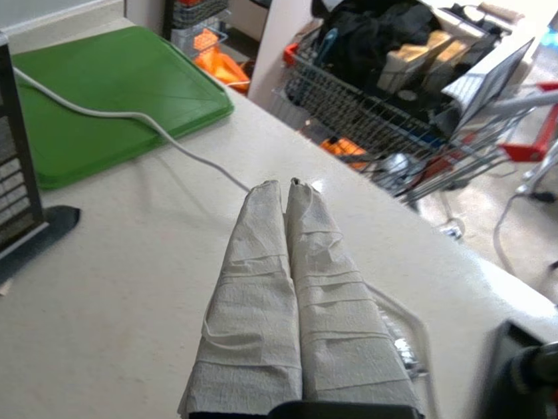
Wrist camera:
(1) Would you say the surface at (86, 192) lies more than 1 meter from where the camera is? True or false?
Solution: False
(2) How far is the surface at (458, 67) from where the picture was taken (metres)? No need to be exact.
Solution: 1.18
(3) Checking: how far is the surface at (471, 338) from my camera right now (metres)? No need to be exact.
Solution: 0.65
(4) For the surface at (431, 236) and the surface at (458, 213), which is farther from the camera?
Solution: surface at (458, 213)
